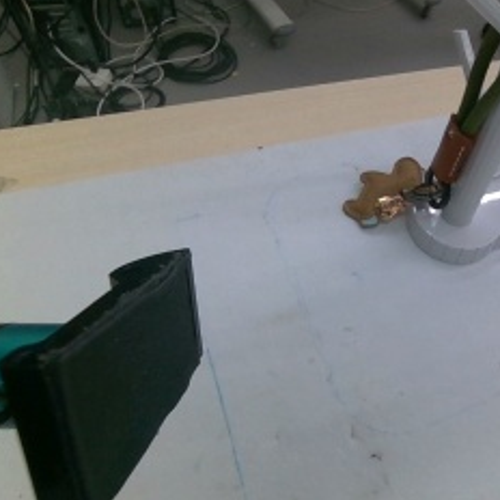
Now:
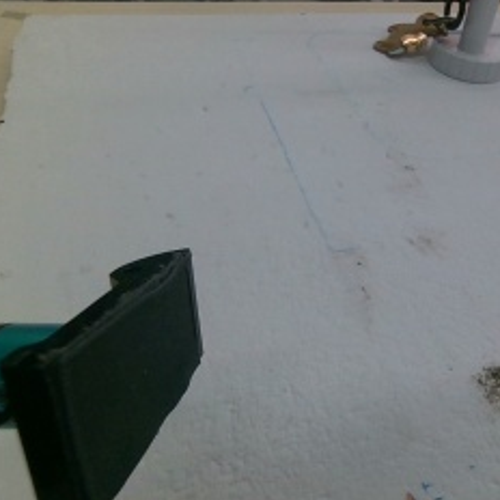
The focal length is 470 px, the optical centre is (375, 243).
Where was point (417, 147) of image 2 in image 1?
[386, 408]
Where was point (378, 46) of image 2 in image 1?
[347, 208]
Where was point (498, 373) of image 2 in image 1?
out of view
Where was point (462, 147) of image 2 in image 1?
[438, 399]
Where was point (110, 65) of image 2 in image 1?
[24, 298]
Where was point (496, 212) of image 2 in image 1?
out of view
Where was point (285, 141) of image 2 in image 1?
[232, 422]
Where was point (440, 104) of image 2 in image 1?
[417, 315]
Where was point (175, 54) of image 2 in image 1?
[103, 262]
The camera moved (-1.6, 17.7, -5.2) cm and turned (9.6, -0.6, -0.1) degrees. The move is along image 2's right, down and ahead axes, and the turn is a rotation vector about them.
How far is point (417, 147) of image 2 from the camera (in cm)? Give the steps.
Match in image 1: (386, 408)
Lens distortion: small
With the camera's turn undone = (386, 408) rotated by (-9.6, 0.6, 0.1) degrees = (392, 503)
Disparity in y = 503 - 147 = 356 px
Pixels from centre = 503 - 243 = 260 px
Depth = (focal length * move down - pixels from centre * move ahead) / disparity = (470 * 17.7 - 260 * (-5.2)) / 356 = (8319 - (-1352)) / 356 = 9671 / 356 = 27.2 cm
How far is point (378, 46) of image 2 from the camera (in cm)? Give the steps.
Match in image 1: (347, 208)
Lens distortion: small
With the camera's turn undone = (347, 208) rotated by (-9.6, 0.6, 0.1) degrees = (352, 287)
Disparity in y = 287 - 46 = 241 px
Pixels from centre = 287 - 243 = 44 px
Depth = (focal length * move down - pixels from centre * move ahead) / disparity = (470 * 17.7 - 44 * (-5.2)) / 241 = (8319 - (-228.8)) / 241 = 8547.8 / 241 = 35.5 cm
